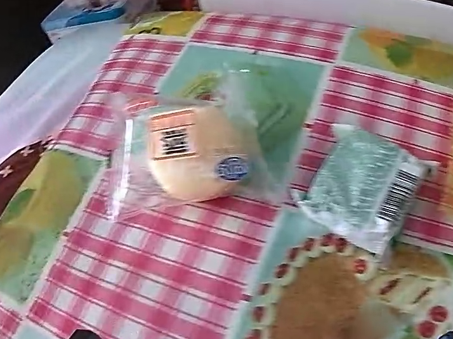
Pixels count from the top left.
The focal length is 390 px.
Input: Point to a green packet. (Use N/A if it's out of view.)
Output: (361, 186)
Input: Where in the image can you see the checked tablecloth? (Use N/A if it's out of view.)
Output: (167, 294)
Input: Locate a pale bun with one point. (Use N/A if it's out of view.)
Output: (193, 158)
